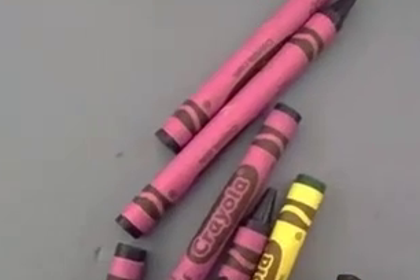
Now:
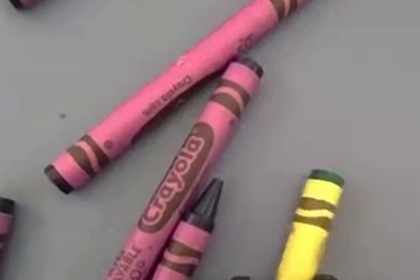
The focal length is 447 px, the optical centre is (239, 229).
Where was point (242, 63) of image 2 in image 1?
[282, 111]
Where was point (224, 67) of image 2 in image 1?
[264, 113]
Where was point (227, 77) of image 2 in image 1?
[268, 124]
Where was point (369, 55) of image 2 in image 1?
[396, 96]
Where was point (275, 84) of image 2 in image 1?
[309, 125]
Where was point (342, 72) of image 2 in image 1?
[371, 113]
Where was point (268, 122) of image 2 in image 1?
[305, 161]
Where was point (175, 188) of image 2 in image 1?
[222, 224]
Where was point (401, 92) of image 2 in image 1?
out of view
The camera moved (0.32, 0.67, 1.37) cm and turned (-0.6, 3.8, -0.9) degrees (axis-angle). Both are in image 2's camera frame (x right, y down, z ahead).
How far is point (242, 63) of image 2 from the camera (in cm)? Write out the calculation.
Same point in image 1: (282, 111)
Lens distortion: small
With the camera's turn undone = (282, 111) rotated by (0.6, -3.8, 0.9) degrees = (254, 107)
Shift in y = 107 − 63 = 44 px
Pixels from centre = 107 − 229 = -122 px
Depth = (focal length × move down − pixels from centre × move ahead) / shift = (447 × 0.67 − (-122) × 1.37) / 44 = (299.49 − (-167.14)) / 44 = 466.63 / 44 = 10.6 cm
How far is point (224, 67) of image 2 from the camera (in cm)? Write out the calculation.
Same point in image 1: (264, 113)
Lens distortion: small
With the camera's turn undone = (264, 113) rotated by (0.6, -3.8, 0.9) degrees = (236, 108)
Shift in y = 108 − 67 = 41 px
Pixels from centre = 108 − 229 = -121 px
Depth = (focal length × move down − pixels from centre × move ahead) / shift = (447 × 0.67 − (-121) × 1.37) / 41 = (299.49 − (-165.77)) / 41 = 465.26 / 41 = 11.3 cm
